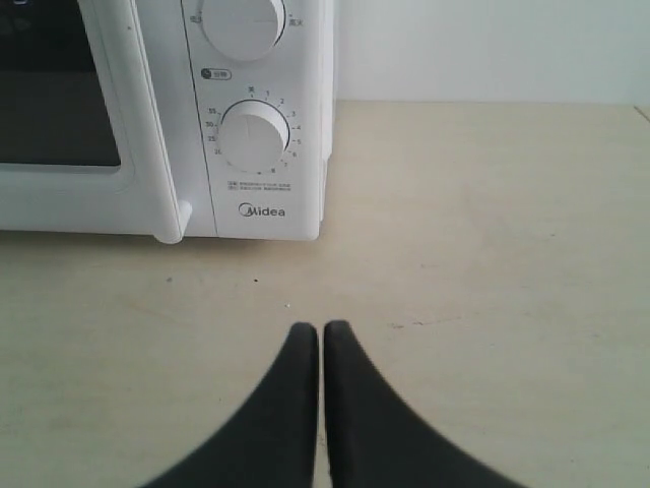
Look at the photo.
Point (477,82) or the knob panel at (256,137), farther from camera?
Point (477,82)
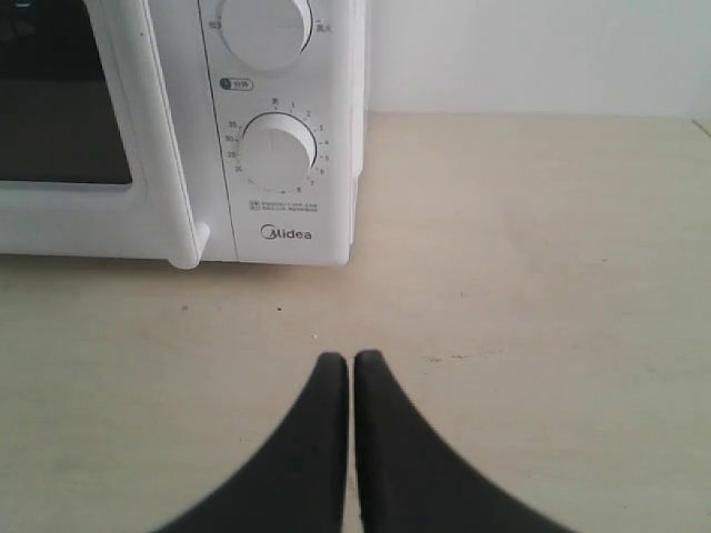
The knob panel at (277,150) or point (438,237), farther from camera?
Point (438,237)
